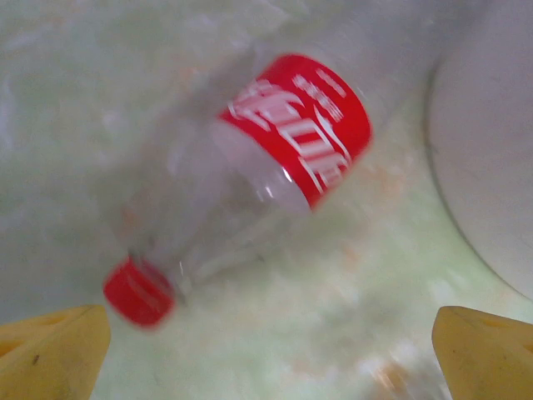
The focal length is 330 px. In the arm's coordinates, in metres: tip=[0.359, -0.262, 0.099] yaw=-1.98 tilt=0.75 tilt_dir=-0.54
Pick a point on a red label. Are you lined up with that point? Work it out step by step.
Red label: pixel (298, 110)
Spot straight below the gripper: (252, 290)
Error right in the image: about 0.012 m
Error up in the image: about 0.070 m
Image right, in the arm's axes = (cos(yaw), sin(yaw)) = (cos(-1.98), sin(-1.98)) = (-0.398, -0.917)
Image up, in the arm's axes = (-sin(yaw), cos(yaw)) = (0.917, -0.398)
Move = error right * image right + error up * image up = 0.012 * (-0.398, -0.917) + 0.070 * (0.917, -0.398) = (0.059, -0.039) m
Goal = tip + move = (0.359, -0.262) + (0.059, -0.039) = (0.418, -0.301) m
Length of the move = sqrt(0.059^2 + (-0.039)^2) = 0.071 m
Lined up (within 0.02 m)? 0.071 >= 0.02, so no
